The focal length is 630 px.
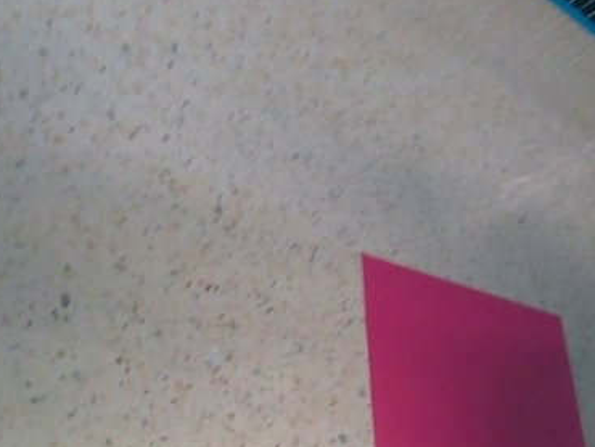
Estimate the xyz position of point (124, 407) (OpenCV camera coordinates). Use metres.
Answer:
(-0.063, 0.067, 0.222)

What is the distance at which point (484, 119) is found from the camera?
18.70 inches

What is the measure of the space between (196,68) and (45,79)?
0.08 metres

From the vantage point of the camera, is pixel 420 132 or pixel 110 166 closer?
pixel 110 166

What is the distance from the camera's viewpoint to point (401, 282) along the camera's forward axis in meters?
0.34

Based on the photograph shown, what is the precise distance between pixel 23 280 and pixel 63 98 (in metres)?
0.08

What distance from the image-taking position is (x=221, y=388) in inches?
9.84

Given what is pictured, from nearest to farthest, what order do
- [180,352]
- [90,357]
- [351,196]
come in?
[90,357], [180,352], [351,196]

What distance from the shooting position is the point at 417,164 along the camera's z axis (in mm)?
397

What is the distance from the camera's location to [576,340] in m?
0.44

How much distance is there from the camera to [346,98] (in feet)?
1.24

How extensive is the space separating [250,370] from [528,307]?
23.1 cm

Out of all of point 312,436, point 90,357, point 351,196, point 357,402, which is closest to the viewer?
point 90,357

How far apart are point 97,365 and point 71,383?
1.2 centimetres

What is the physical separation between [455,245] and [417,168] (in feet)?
0.18

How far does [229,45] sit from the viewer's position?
1.095 feet

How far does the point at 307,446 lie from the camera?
0.867 ft

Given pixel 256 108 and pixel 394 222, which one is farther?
pixel 394 222

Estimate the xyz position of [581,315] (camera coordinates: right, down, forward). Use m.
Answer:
(0.207, 0.068, 0.455)

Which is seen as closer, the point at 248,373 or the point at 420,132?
the point at 248,373

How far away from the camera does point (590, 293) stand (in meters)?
0.48

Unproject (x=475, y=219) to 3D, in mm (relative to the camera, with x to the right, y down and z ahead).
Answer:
(116, -2, 415)

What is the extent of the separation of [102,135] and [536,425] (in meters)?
0.30
